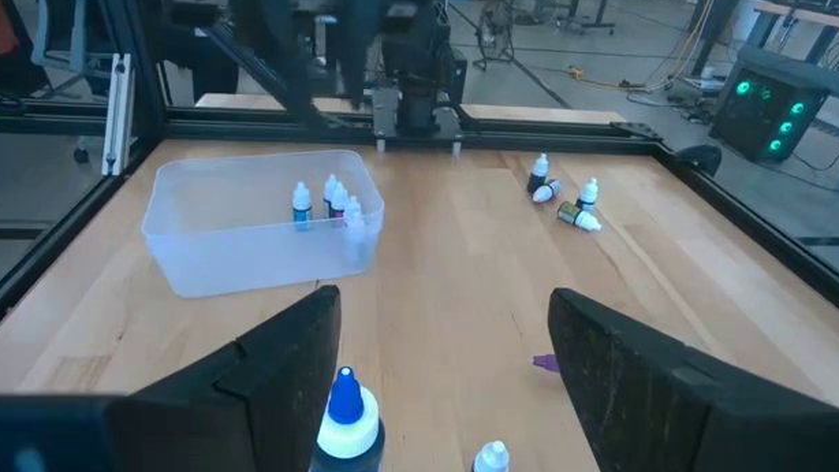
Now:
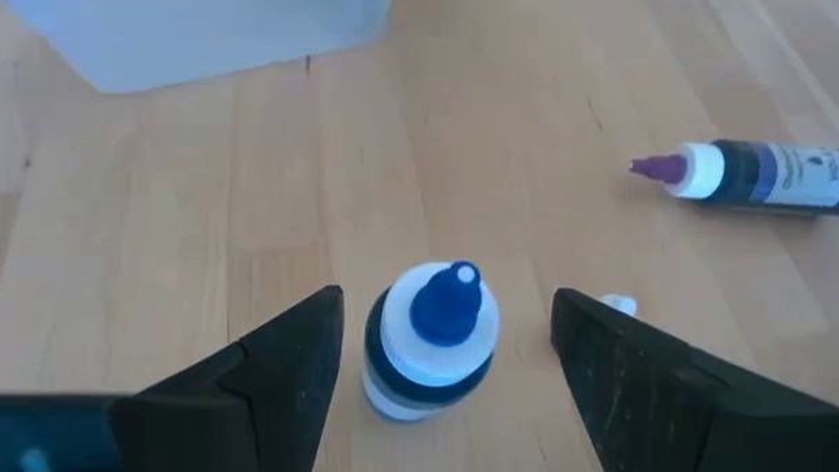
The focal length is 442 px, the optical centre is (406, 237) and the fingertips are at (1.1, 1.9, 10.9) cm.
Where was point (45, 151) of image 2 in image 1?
[133, 330]
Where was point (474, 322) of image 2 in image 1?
[362, 405]
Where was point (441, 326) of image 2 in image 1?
[342, 410]
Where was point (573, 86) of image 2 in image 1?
[498, 305]
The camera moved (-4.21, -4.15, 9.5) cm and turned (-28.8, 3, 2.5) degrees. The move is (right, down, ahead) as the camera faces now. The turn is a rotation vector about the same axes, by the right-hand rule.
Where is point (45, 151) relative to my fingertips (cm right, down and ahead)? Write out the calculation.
Same point in image 1: (133, 330)
Lens distortion: small
With the camera's turn undone = (133, 330) rotated by (28.8, -3, -2.5) degrees = (95, 115)
Parallax in x = 95 - 45 = 50 px
Pixels from centre = 95 - 406 = -311 px
Depth = (focal length · move right - pixels from centre · move ahead) / parallax = (442 · (-4.21) - (-311) · 9.5) / 50 = (-1860.82 - (-2954.5)) / 50 = 1093.68 / 50 = 21.9 cm
Right of the camera ≈ -18.2 cm
Down from the camera ≈ -4.3 cm
Offset = (right, down, depth) - fingertips = (-18.2, -4.3, 21.9) - (1.1, 1.9, 10.9) = (-19.3, -6.2, 11.0) cm
Between the fingers? no
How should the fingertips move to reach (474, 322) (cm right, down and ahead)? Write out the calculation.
Same point in image 1: (362, 405)
Lens distortion: small
With the camera's turn undone = (362, 405) rotated by (28.8, -3, -2.5) degrees = (343, 177)
Parallax in y = 177 - 322 = -145 px
Pixels from centre = 177 - 237 = -60 px
Depth = (focal length · move down - pixels from centre · move ahead) / parallax = (442 · (-4.15) - (-60) · 9.5) / (-145) = (-1834.3 - (-570)) / (-145) = -1264.3 / (-145) = 8.7 cm
Right of the camera = (x - centre x) · depth / focal length = (474 - 406) · 8.7 / 442 = 1.3 cm
Down from the camera = (y - centre y) · depth / focal length = (322 - 237) · 8.7 / 442 = 1.7 cm
Offset = (right, down, depth) - fingertips = (1.3, 1.7, 8.7) - (1.1, 1.9, 10.9) = (0.2, -0.2, -2.2) cm
Between the fingers? yes
